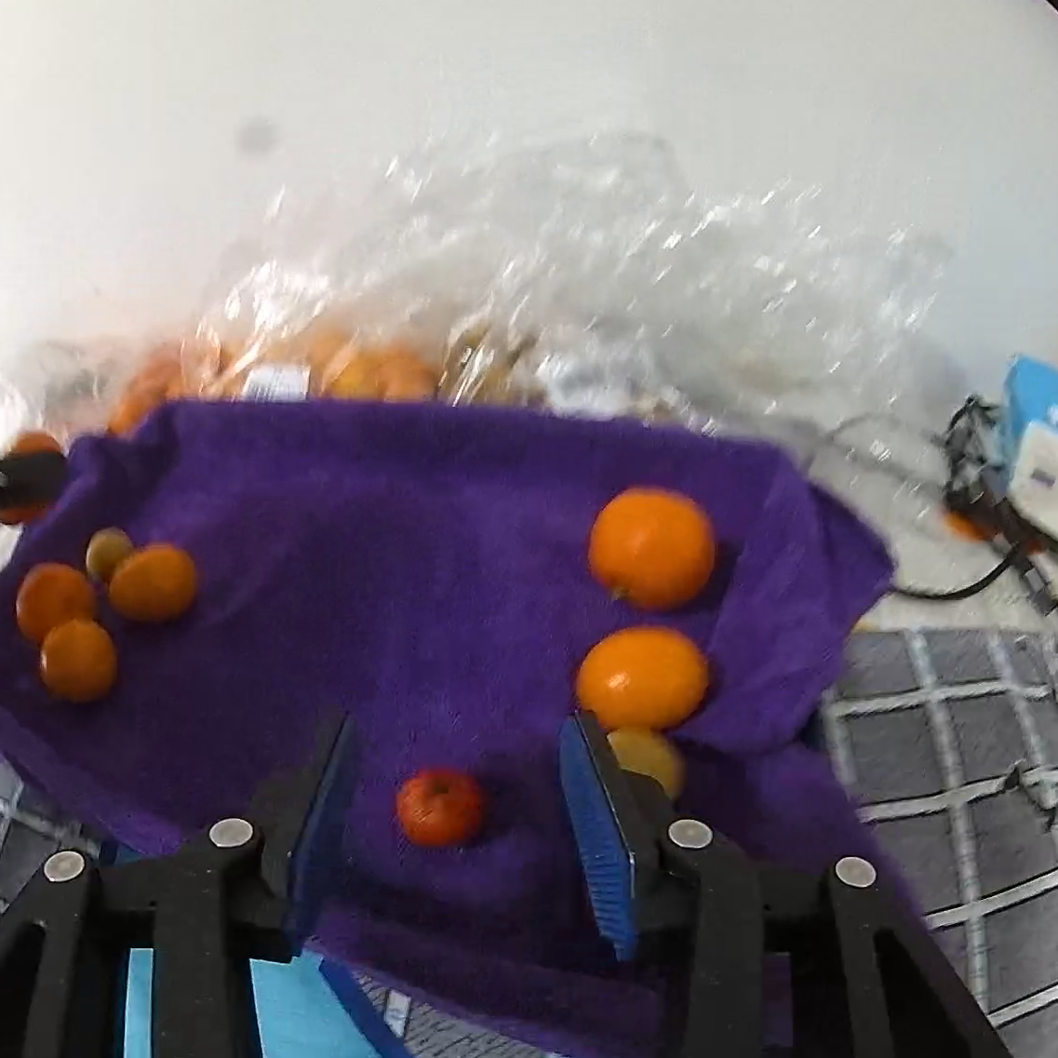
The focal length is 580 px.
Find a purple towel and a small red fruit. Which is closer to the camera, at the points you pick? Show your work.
Purple towel: at (394, 564), depth ≈ 22.5 cm
Small red fruit: at (440, 804), depth ≈ 13.9 cm
Compare the depths: 13.9 < 22.5
Answer: small red fruit
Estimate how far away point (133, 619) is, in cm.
21.0
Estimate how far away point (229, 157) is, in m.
0.300
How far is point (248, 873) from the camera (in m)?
0.069
